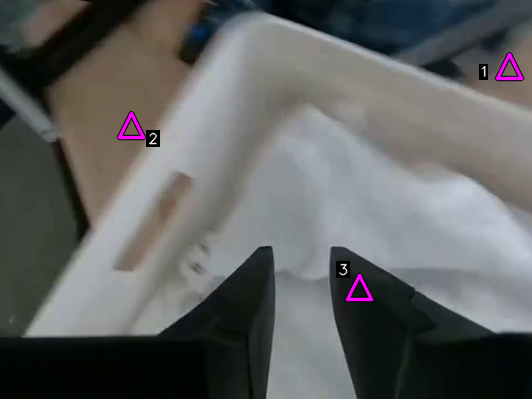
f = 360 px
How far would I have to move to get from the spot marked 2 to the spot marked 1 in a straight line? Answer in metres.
Somewhere around 0.472 m.
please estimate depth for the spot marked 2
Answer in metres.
0.521 m from the camera.
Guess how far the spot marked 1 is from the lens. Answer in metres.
0.362 m.
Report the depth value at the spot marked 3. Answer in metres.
About 0.079 m from the camera.
